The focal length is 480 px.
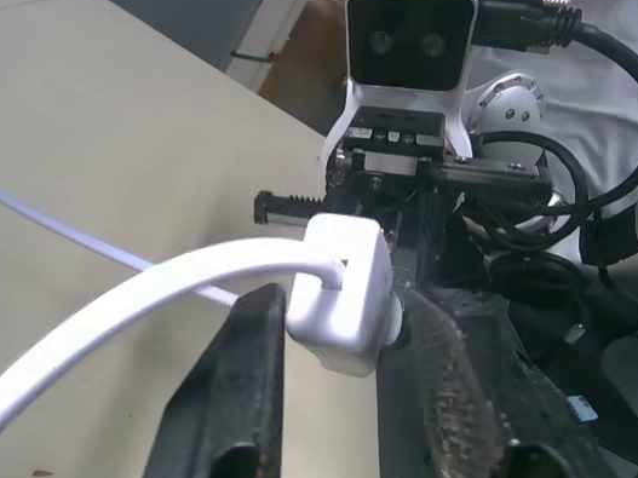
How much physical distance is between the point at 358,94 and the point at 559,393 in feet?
0.56

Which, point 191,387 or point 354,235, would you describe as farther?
point 354,235

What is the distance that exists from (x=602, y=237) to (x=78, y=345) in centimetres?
37.2

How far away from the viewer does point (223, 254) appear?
0.07 m

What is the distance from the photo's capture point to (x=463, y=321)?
0.08m

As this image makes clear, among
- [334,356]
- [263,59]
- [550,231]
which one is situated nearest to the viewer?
[334,356]

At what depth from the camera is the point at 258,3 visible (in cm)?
93.5

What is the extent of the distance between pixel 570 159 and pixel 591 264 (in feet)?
0.43

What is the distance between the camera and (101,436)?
20.4cm

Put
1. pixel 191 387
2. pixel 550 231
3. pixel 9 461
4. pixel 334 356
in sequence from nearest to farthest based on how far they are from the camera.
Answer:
pixel 191 387
pixel 334 356
pixel 9 461
pixel 550 231

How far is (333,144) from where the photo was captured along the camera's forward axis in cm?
21.9

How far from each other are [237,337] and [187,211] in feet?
0.96

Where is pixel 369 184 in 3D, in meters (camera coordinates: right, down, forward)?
(0.021, -0.023, 0.200)

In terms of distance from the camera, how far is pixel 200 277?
2.77 inches

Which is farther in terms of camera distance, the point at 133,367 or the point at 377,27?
the point at 133,367

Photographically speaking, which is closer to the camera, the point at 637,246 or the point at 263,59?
the point at 637,246

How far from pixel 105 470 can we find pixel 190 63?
497 millimetres

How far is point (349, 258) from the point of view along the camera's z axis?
0.309 ft

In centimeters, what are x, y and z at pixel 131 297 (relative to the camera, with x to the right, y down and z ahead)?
(-2.6, 0.8, 6.6)

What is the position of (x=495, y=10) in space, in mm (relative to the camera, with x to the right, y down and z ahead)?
(62, -81, 172)

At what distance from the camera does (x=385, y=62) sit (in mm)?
193

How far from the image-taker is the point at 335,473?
10.16 inches

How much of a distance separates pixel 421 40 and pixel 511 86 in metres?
0.15
